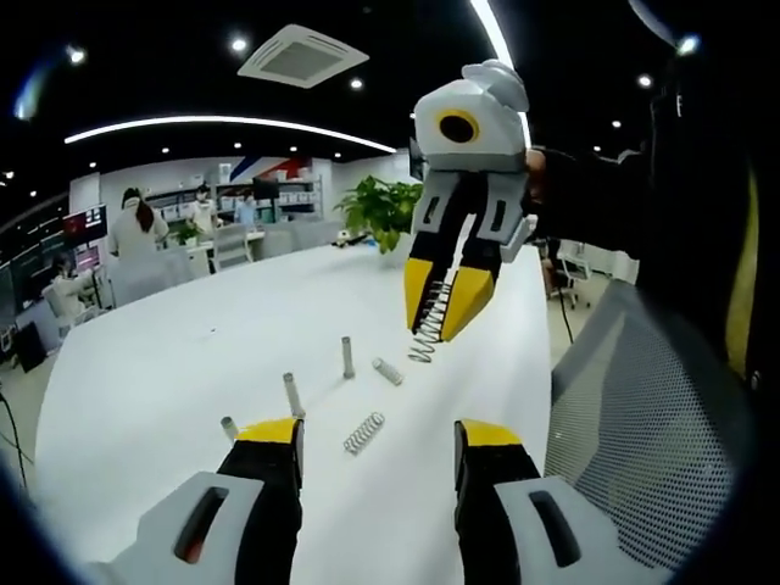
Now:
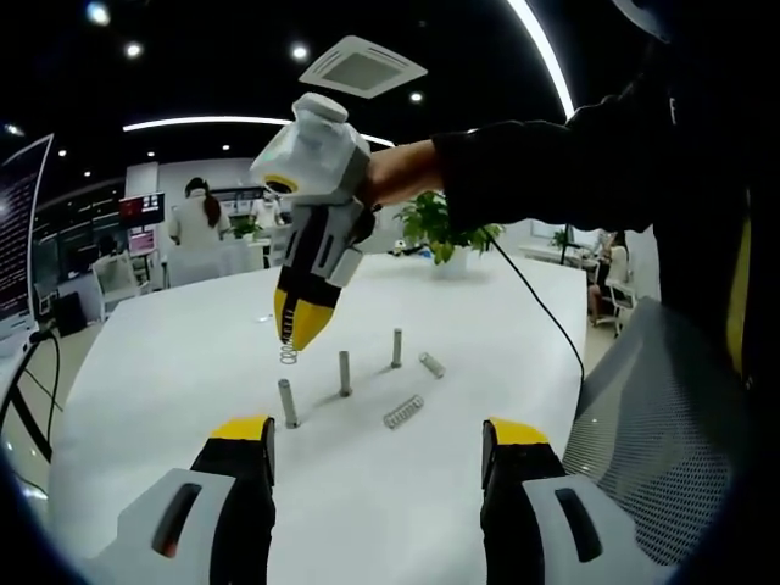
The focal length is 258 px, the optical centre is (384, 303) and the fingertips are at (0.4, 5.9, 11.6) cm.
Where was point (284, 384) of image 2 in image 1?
[228, 423]
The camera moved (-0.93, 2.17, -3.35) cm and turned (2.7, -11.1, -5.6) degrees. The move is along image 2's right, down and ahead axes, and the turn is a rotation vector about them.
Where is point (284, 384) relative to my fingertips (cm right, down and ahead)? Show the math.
Match in image 1: (228, 423)
Lens distortion: too large to triangulate
Depth ≈ 22.4 cm
Right of the camera ≈ -9.6 cm
Down from the camera ≈ 7.7 cm
From the fingertips = (right, down, depth) - fingertips = (-9.6, 7.7, 22.4) - (0.4, 5.9, 11.6) = (-10.0, 1.8, 10.8) cm
Between the fingers? no
